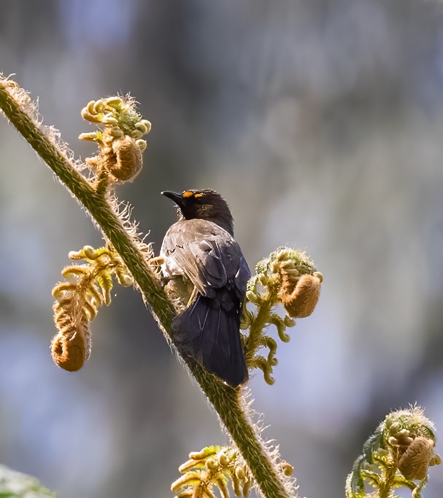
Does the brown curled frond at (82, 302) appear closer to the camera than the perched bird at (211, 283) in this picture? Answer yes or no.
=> Yes.
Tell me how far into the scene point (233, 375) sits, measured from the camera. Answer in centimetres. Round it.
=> 66 centimetres.
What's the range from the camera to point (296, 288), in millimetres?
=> 683 millimetres.
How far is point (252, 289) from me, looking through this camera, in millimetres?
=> 712 millimetres.
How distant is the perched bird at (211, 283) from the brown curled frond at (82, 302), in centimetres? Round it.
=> 21 centimetres.
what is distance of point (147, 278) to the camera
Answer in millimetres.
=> 677 millimetres.
